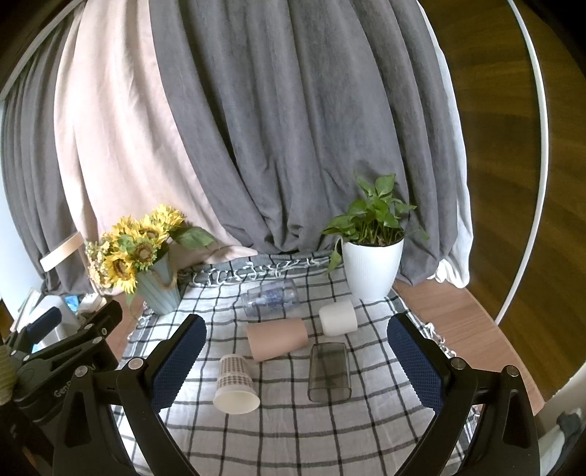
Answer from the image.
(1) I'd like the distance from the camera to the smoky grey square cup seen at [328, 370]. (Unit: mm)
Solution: 360 millimeters
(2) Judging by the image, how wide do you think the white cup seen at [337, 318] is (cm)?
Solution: 6.7 centimeters
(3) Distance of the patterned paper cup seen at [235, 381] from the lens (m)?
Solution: 0.296 meters
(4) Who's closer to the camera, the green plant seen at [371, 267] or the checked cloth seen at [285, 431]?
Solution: the checked cloth
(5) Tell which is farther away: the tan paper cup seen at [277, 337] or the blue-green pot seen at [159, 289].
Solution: the blue-green pot
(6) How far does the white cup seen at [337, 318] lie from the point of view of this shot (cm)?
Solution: 40.5 centimeters
